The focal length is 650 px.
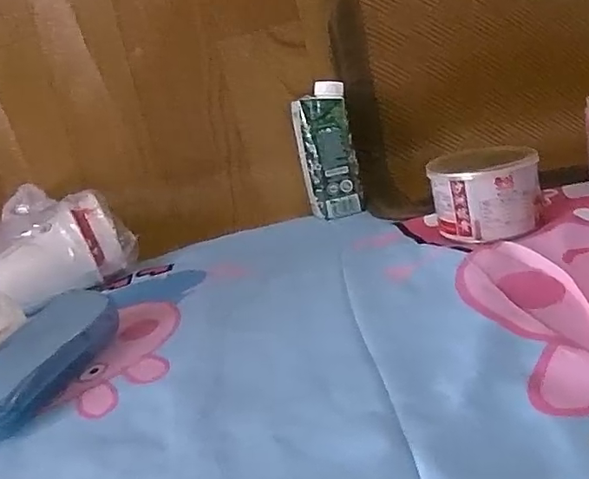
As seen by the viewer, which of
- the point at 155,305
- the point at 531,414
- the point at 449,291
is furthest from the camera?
the point at 155,305

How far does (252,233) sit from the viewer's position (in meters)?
0.599

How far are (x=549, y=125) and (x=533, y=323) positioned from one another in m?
0.410

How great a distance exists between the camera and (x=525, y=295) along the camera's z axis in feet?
1.134

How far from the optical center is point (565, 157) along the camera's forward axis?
662 millimetres

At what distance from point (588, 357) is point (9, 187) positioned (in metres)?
0.588

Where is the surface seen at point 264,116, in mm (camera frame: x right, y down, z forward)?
(-32, -127, 652)

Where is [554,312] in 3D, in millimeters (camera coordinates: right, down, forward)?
(139, 37, 323)

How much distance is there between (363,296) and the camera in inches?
15.86

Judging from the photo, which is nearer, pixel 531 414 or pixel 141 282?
pixel 531 414

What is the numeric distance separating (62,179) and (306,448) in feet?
1.573

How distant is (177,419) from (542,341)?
0.190 meters

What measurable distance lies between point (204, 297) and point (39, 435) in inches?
6.63

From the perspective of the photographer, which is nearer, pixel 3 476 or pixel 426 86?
pixel 3 476

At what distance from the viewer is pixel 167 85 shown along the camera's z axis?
0.630 metres

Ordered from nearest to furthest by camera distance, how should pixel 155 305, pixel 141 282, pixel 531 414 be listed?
1. pixel 531 414
2. pixel 155 305
3. pixel 141 282

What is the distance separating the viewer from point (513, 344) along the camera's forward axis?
0.984ft

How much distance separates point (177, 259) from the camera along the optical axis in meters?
0.587

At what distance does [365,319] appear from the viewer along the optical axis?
1.222ft

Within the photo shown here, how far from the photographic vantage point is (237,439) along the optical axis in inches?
11.36

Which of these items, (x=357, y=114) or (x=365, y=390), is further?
(x=357, y=114)

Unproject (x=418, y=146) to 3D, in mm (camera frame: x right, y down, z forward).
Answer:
(126, -99, 654)

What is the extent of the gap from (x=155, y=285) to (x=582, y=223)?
0.337m
